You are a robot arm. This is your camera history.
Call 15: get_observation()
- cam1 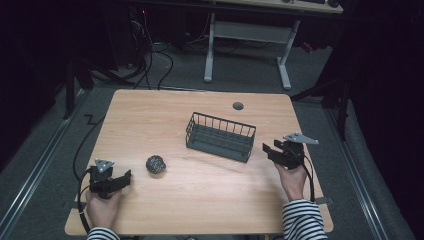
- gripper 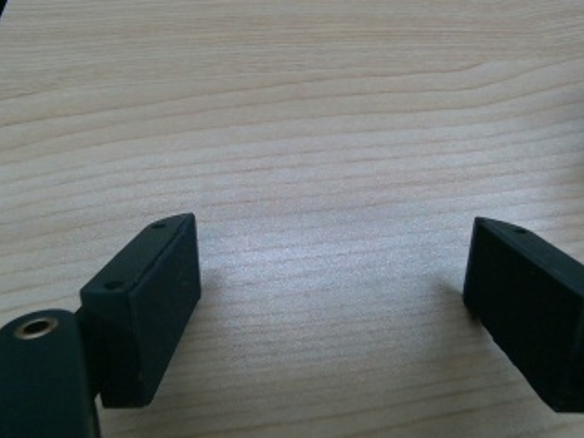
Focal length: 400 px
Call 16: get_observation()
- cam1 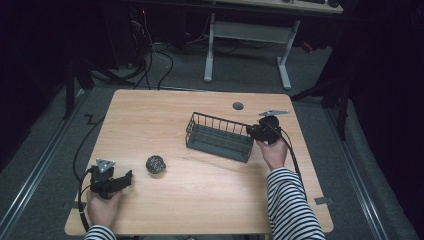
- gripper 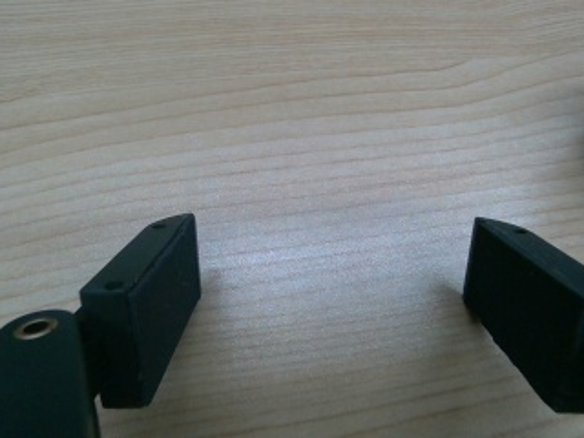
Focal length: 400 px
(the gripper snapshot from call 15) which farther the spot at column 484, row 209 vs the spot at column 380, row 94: the spot at column 380, row 94
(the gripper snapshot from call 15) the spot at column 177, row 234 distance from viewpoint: 0.08m
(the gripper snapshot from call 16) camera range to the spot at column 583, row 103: 0.14m
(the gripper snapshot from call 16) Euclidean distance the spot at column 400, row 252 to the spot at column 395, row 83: 0.07m
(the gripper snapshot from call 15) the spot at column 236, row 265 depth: 0.11m
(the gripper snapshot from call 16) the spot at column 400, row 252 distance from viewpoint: 0.11m
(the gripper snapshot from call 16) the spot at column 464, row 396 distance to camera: 0.10m
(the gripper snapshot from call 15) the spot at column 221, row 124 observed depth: 0.14m
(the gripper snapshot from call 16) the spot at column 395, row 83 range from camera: 0.15m
